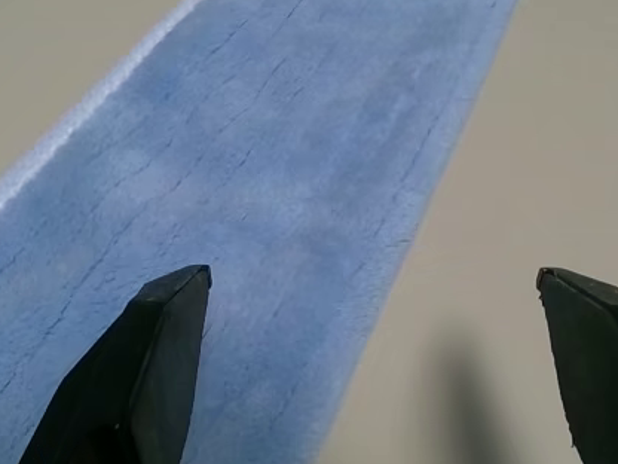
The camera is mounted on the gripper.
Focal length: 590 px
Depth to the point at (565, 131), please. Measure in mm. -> It's roughly 225 mm from the lens.
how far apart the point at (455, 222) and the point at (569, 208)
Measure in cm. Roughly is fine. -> It comes to 4 cm.
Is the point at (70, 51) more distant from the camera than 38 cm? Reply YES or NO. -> NO
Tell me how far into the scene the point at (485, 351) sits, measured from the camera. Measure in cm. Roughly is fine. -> Approximately 17 cm.
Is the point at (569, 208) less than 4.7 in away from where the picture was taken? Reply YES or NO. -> NO
